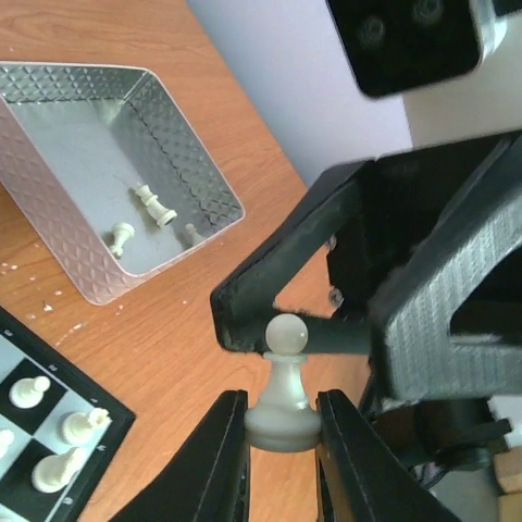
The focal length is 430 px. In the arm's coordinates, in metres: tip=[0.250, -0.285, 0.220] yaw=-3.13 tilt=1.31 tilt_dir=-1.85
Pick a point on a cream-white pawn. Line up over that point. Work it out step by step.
Cream-white pawn: at (284, 375)
Going straight down, the gripper lands at: (284, 417)
Gap right in the image ≈ -0.016 m
Gap up in the image ≈ -0.002 m
Image right, in the arm's axes = (cos(yaw), sin(yaw)) = (cos(-3.13), sin(-3.13)) = (-1.000, -0.012)
Image up, in the arm's axes = (-sin(yaw), cos(yaw)) = (0.012, -1.000)
Move = gap right · image right + gap up · image up = -0.016 · (-1.000, -0.012) + (-0.002) · (0.012, -1.000) = (0.016, 0.002) m
New position = tip + move = (0.250, -0.285) + (0.016, 0.002) = (0.266, -0.283) m
Length of the move = √(0.016² + 0.002²) = 0.016 m
Lined up before moving (within 0.02 m)? 0.016 < 0.02, so yes
